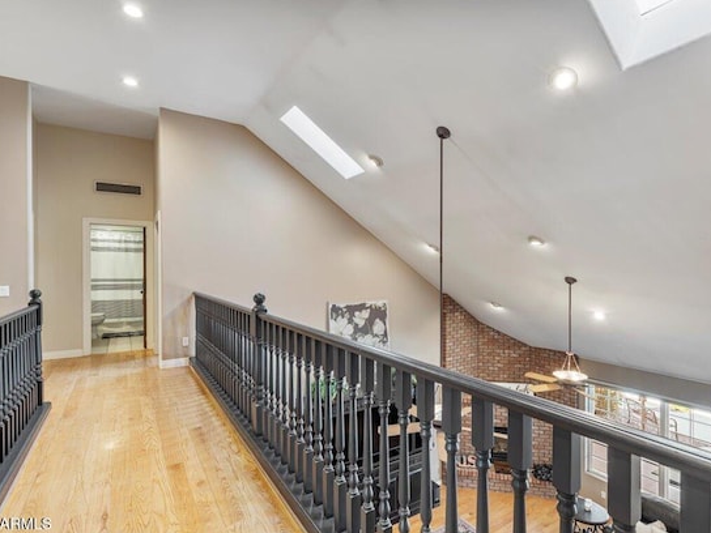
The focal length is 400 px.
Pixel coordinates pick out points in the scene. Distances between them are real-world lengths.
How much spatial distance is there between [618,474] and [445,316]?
7.33 metres

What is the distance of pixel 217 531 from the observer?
180 cm

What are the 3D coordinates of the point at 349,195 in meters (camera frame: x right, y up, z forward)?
(-0.07, 1.03, 5.81)

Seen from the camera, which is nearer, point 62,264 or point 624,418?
point 62,264

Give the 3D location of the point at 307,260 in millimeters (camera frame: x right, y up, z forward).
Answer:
(-709, 87, 6107)

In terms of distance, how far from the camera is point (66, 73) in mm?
4233

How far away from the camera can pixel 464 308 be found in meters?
8.01

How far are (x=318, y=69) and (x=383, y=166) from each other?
131 centimetres

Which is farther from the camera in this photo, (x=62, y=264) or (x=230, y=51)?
(x=62, y=264)

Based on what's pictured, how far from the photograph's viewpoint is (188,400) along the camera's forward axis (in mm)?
3614

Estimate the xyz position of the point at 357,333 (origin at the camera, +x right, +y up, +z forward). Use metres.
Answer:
(0.04, -1.12, 6.64)

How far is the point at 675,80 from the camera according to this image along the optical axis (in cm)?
229

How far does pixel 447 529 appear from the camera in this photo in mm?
1101

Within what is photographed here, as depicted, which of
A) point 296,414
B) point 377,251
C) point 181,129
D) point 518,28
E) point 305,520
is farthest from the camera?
point 377,251

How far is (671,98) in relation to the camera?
2388mm

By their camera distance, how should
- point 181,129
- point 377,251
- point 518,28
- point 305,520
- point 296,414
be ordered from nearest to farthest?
point 305,520 → point 296,414 → point 518,28 → point 181,129 → point 377,251

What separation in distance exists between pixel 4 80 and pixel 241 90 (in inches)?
94.7

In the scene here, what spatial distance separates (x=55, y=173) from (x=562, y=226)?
6372 millimetres

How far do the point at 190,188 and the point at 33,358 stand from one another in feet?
8.99

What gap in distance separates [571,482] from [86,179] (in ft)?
22.0

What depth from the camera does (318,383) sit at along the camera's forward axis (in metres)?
1.69

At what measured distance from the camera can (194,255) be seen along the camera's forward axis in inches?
206

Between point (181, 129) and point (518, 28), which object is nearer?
point (518, 28)
